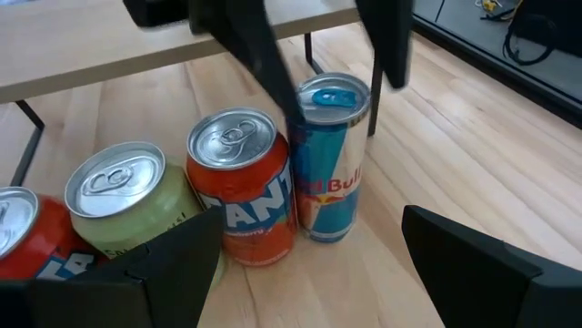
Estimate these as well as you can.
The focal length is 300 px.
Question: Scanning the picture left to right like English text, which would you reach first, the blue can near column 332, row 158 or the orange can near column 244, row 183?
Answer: The orange can

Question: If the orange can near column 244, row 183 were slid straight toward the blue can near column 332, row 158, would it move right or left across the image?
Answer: Right

